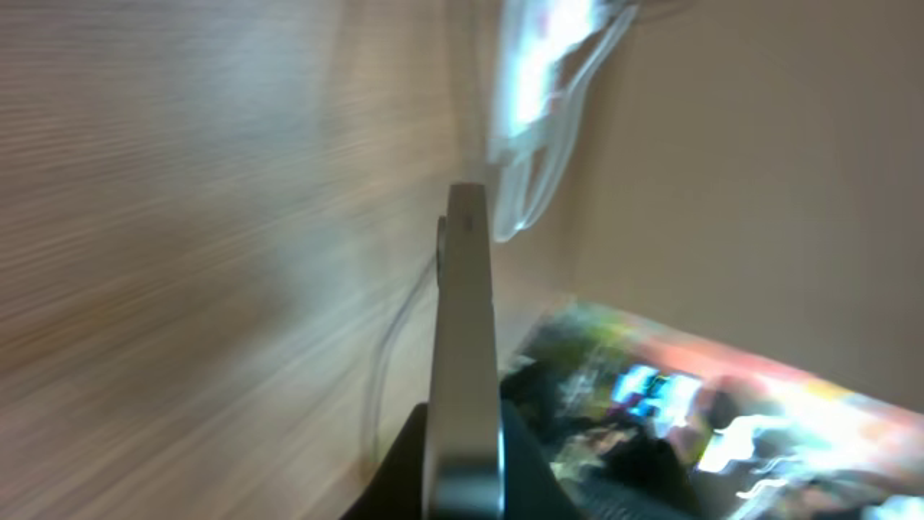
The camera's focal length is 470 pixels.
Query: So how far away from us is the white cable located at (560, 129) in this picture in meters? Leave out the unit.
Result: 0.568
